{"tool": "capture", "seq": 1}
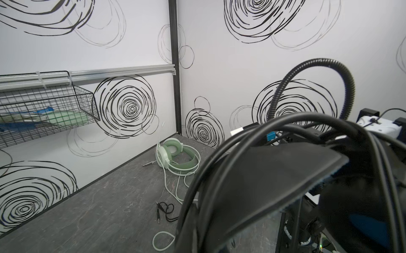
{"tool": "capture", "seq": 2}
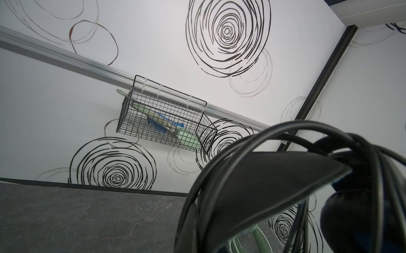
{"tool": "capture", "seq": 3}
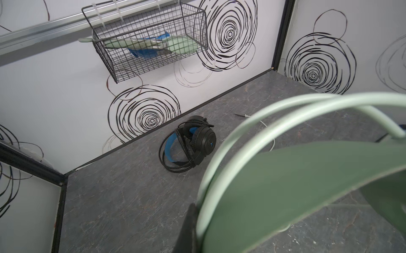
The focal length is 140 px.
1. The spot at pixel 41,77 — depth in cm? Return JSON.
{"estimate_cm": 42}
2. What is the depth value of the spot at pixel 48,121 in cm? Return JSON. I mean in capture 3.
{"estimate_cm": 49}
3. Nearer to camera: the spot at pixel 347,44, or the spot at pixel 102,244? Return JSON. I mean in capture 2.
{"estimate": "spot at pixel 102,244"}
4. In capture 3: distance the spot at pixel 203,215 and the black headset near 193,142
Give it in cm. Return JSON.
{"estimate_cm": 41}
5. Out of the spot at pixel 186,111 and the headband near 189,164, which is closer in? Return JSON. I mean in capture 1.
{"estimate": "headband near 189,164"}
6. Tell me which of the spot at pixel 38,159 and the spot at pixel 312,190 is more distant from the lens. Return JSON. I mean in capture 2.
{"estimate": "spot at pixel 38,159"}
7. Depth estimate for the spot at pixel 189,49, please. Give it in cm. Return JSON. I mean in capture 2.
{"estimate_cm": 49}
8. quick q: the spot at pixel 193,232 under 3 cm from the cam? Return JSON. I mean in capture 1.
{"estimate": false}
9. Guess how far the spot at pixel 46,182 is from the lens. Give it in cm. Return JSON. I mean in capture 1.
{"estimate_cm": 53}
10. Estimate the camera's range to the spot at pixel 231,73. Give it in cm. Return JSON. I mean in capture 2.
{"estimate_cm": 57}
